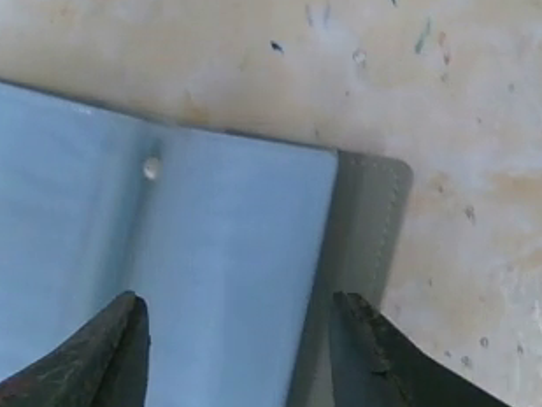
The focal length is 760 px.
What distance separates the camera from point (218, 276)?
20.5 cm

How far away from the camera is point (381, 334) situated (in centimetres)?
11.7

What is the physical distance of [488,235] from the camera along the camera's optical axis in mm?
220

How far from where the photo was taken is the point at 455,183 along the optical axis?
22.3cm

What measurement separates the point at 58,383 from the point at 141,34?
0.537ft

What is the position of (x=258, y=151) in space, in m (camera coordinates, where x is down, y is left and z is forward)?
(-0.014, 0.003, 0.207)

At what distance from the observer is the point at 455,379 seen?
9.9cm

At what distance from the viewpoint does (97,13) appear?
9.52 inches

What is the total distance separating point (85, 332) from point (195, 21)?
142mm

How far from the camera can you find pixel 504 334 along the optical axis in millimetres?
217

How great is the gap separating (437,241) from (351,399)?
0.120 m

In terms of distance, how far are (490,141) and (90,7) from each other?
131 millimetres

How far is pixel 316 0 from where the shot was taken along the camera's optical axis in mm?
233

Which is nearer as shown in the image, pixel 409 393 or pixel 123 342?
pixel 409 393

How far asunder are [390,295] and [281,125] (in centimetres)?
6.0

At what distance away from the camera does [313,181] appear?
0.655 feet

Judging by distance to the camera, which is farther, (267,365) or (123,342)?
(267,365)

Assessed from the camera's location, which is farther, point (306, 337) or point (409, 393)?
point (306, 337)

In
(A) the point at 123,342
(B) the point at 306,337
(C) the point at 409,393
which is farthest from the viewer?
(B) the point at 306,337

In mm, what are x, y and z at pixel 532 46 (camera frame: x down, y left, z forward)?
(-46, -77, 223)

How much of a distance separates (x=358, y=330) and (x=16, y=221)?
138mm

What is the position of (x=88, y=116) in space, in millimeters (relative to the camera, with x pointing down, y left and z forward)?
(-26, 54, 224)

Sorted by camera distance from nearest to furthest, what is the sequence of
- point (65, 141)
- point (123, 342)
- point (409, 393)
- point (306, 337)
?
1. point (409, 393)
2. point (123, 342)
3. point (306, 337)
4. point (65, 141)
